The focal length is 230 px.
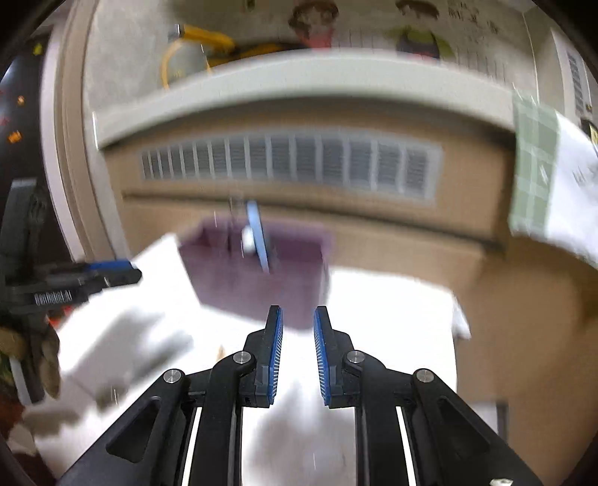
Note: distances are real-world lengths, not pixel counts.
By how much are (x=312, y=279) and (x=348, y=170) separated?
0.540 ft

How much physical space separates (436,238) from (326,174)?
0.189 meters

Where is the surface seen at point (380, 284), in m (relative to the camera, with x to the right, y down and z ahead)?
(0.131, 0.048, 0.347)

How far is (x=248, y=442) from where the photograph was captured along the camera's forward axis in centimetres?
16.4

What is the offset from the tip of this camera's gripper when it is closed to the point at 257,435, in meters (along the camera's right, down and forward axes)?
(-0.040, 0.141, 0.042)

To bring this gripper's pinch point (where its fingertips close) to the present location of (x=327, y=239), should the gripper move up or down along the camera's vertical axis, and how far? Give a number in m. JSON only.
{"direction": "up", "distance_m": 0.054}

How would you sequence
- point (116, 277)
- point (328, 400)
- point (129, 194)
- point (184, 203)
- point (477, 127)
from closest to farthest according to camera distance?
point (328, 400)
point (116, 277)
point (477, 127)
point (184, 203)
point (129, 194)

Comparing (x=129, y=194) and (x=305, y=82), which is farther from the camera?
(x=129, y=194)

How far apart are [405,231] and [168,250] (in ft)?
1.521

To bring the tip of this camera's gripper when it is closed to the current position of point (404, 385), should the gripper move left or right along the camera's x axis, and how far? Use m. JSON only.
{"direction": "right", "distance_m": 0.036}

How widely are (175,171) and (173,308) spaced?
0.267 m

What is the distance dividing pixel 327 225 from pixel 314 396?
240 mm

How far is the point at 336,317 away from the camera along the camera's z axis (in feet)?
0.985

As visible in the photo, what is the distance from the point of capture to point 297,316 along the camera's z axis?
25.6 cm

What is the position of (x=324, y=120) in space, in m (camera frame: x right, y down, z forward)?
(0.036, -0.175, 0.266)

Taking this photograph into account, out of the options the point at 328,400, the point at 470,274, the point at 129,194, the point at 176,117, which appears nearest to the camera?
the point at 328,400

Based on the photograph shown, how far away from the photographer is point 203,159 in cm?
35.7

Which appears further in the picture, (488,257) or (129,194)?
(129,194)

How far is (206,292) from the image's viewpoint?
28.3 centimetres

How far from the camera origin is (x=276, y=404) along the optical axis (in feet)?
0.661

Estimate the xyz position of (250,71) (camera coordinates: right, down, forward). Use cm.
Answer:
(-6.2, -24.4, 23.2)

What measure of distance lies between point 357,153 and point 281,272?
0.184m

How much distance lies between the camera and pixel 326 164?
298 mm

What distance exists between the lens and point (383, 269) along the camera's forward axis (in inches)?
13.82

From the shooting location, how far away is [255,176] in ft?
1.127

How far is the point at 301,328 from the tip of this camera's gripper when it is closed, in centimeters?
14.8

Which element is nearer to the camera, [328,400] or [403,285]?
[328,400]
